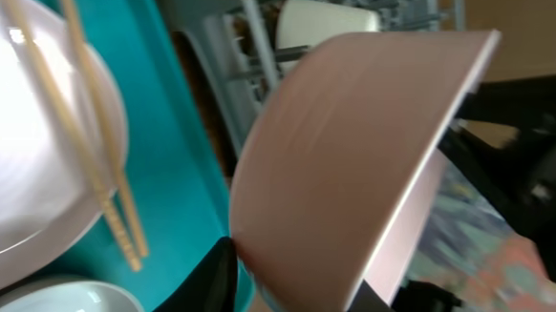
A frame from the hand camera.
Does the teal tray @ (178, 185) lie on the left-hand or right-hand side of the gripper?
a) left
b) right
a)
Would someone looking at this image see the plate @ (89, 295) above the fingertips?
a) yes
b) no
b)
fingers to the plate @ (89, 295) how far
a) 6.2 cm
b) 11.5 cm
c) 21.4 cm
c)
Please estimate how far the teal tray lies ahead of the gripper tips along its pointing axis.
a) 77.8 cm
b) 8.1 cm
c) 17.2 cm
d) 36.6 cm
c)
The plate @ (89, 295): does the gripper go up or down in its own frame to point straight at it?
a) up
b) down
b)
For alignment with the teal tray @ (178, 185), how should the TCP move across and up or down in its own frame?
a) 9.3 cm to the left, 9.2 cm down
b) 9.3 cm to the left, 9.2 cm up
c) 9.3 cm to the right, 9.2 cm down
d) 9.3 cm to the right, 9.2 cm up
a)
